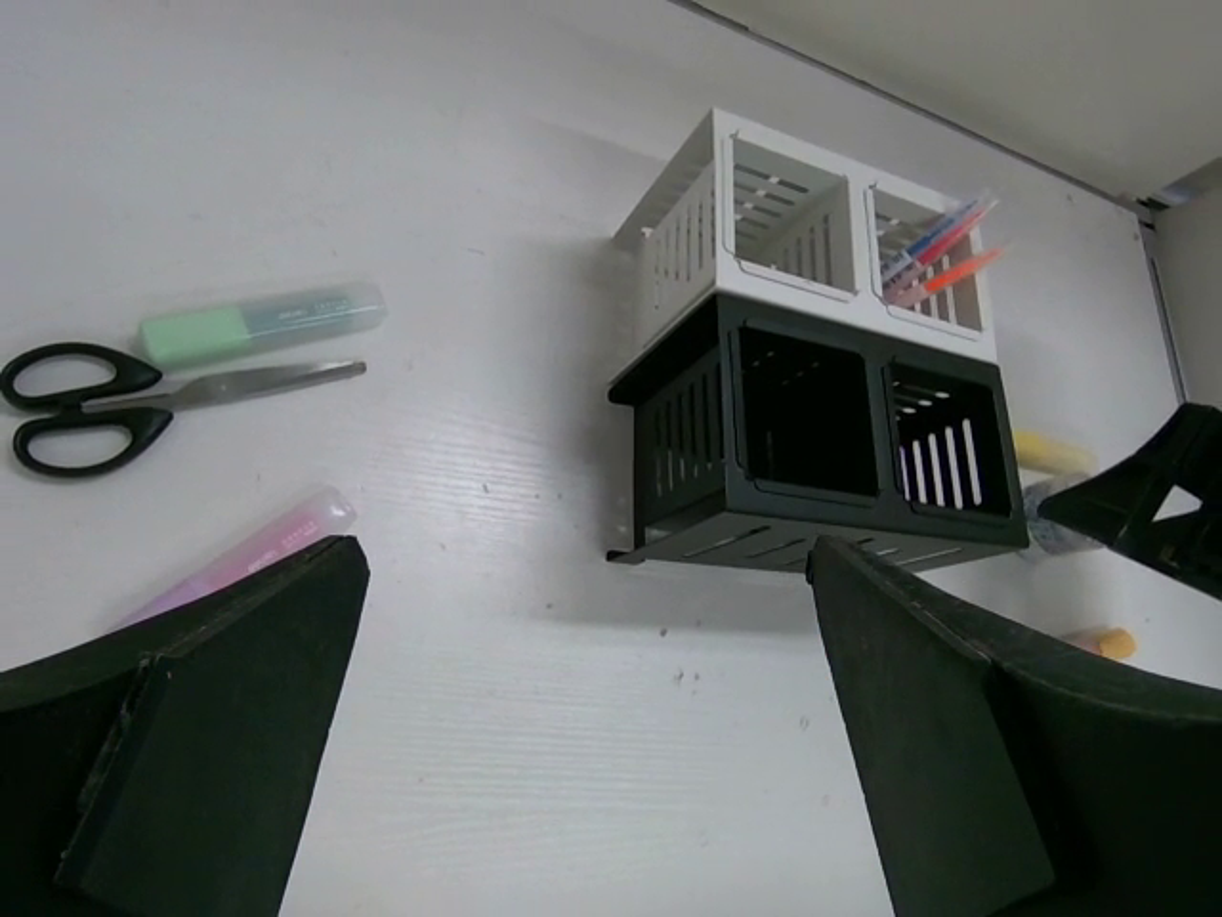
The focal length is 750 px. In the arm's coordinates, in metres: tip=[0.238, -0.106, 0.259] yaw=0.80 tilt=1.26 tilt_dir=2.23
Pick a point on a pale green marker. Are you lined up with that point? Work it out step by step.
Pale green marker: pixel (235, 329)
Spot straight below the gripper: (400, 660)
Offset right in the image ≈ -0.096 m
Offset up in the image ≈ 0.153 m
Image right, in the arm's axes = (cos(yaw), sin(yaw)) = (cos(0.80), sin(0.80)) = (0.697, 0.717)
Image up, in the arm's axes = (-sin(yaw), cos(yaw)) = (-0.717, 0.697)
Move = offset right × image right + offset up × image up = -0.096 × (0.697, 0.717) + 0.153 × (-0.717, 0.697) = (-0.177, 0.038) m
New position = tip + move = (0.238, -0.106) + (-0.177, 0.038) = (0.061, -0.068) m
Distance to move = √((-0.177)² + 0.038²) = 0.181 m
Lined up (within 0.02 m)? 0.181 ≥ 0.02, so no
